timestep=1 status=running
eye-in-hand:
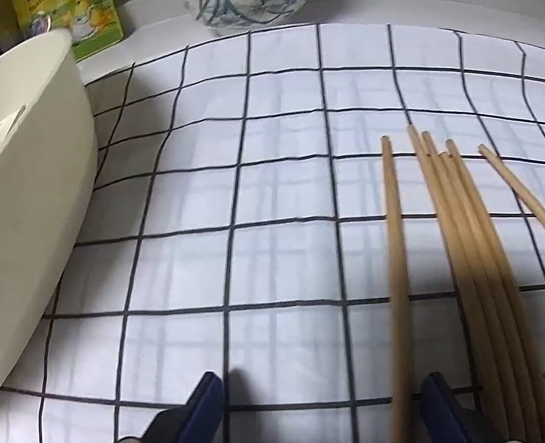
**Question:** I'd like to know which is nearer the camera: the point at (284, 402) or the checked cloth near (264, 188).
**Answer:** the point at (284, 402)

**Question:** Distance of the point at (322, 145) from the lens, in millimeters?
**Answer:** 182 mm

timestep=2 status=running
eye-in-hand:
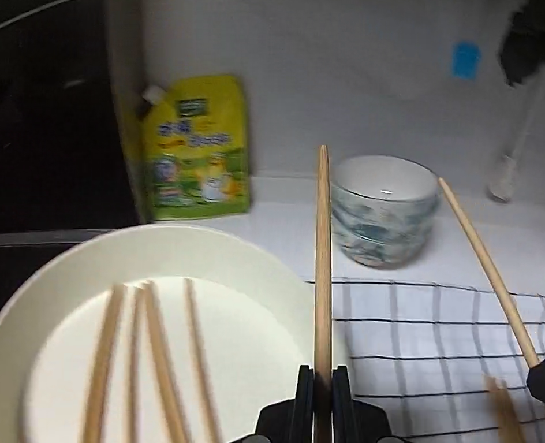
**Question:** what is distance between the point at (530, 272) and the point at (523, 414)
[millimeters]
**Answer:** 231 mm

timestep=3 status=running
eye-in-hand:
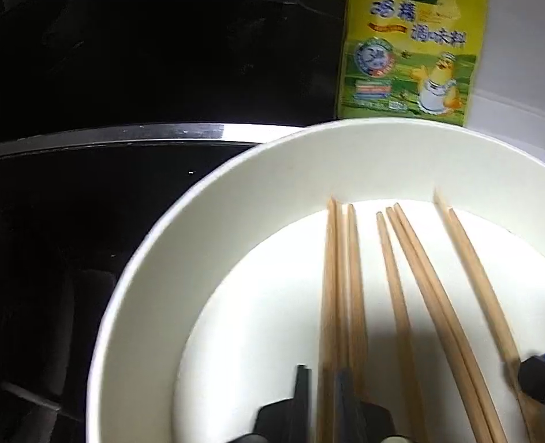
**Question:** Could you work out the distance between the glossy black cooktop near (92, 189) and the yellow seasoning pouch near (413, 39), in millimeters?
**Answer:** 308 mm

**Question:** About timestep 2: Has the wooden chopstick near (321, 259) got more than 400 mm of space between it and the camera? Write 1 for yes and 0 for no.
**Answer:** 0

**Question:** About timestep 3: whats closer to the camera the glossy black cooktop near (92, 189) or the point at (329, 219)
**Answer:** the point at (329, 219)

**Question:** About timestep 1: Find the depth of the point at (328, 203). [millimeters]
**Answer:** 160 mm

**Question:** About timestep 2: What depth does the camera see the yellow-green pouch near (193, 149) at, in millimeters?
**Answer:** 418 mm

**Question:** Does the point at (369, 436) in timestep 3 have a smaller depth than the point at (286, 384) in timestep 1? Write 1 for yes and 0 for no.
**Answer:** 1

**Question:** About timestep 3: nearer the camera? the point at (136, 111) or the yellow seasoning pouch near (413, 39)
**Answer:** the yellow seasoning pouch near (413, 39)

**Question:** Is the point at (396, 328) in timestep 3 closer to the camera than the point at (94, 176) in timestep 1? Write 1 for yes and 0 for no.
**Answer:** 1

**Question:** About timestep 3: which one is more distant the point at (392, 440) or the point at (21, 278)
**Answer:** the point at (21, 278)

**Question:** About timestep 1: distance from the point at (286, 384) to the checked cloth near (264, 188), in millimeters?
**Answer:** 92 mm

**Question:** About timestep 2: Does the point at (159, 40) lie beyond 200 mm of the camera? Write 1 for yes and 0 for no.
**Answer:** 1

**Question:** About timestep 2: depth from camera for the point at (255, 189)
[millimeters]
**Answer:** 468 mm

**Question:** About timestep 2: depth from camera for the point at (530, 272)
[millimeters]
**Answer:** 393 mm

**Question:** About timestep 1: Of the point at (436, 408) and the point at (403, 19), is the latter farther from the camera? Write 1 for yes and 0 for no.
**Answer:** 1

